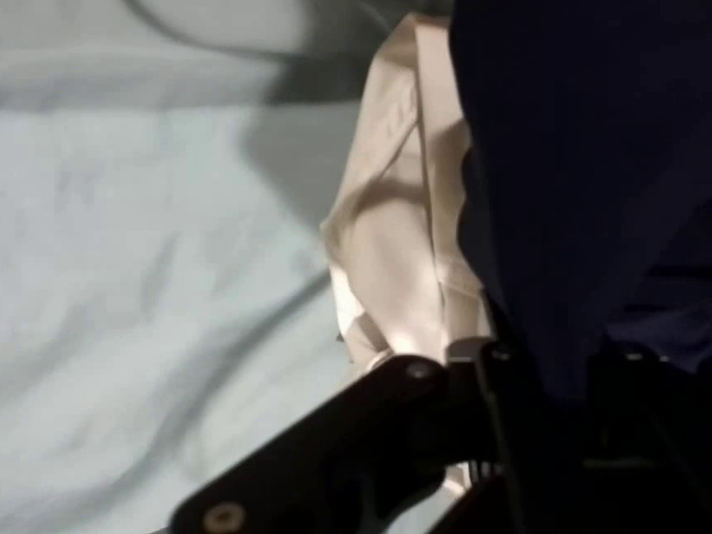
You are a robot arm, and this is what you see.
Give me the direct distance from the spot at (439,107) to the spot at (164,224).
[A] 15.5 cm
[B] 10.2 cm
A
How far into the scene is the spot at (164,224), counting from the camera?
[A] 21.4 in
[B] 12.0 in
B
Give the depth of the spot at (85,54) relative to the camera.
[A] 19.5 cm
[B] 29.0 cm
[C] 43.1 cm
B
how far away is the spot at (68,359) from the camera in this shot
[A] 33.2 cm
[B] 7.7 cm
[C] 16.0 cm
A
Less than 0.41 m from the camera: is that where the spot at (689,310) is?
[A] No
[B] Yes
B
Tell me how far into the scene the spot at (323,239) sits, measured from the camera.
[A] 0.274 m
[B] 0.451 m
A
